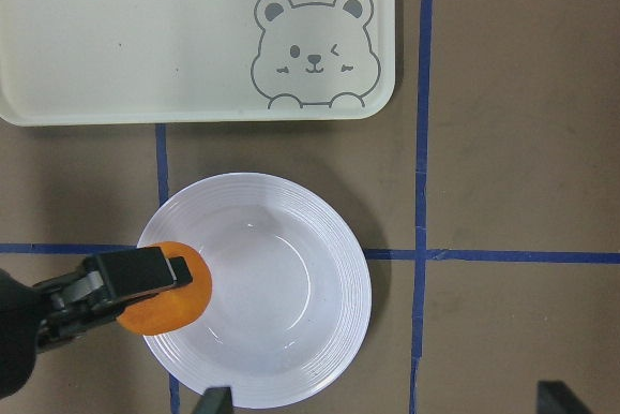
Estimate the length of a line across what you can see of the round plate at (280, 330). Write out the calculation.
Actual size ≈ 22.3 cm
Edges: (249, 173), (263, 408)
Apparent size = √((263 − 249)² + (408 − 173)²) = 235 px
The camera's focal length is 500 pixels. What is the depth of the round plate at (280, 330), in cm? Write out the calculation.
Depth = focal length × actual size ÷ apparent size = 500 × 22.3 ÷ 235 = 47.4 cm
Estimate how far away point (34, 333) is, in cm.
27.6
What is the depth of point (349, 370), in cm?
49.5
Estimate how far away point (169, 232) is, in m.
0.452
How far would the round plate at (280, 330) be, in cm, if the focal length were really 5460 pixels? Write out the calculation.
Depth = focal length × actual size ÷ apparent size = 5460 × 22.3 ÷ 235 = 518.1 cm
